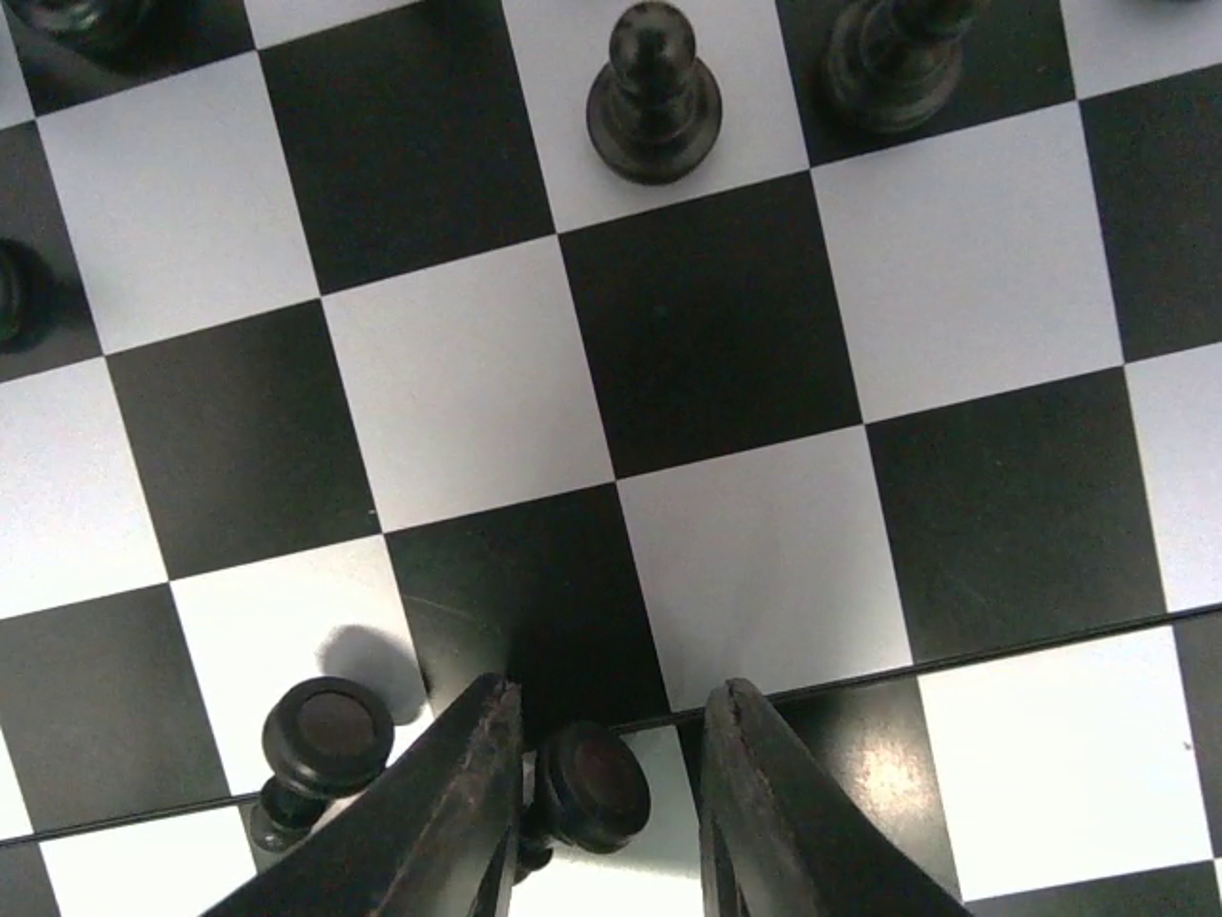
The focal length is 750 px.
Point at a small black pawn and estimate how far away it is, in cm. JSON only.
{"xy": [892, 56], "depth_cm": 7.8}
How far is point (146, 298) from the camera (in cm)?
9.8
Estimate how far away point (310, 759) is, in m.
0.088
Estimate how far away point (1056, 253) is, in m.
0.088
